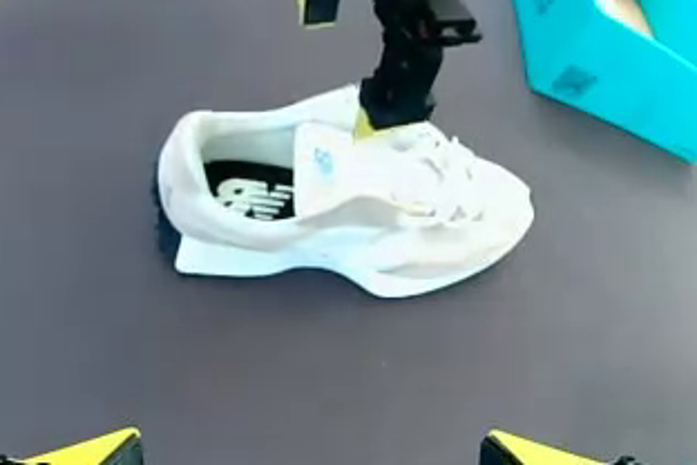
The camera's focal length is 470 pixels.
### If the white shoe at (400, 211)'s image x-coordinate (increasing rightward) were mistakenly reported using the white logo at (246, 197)'s, would the value be too large or too small?
Too small.

### If this picture were rotated 180 degrees, would the white logo end up to the left or right of the white shoe?
Right.

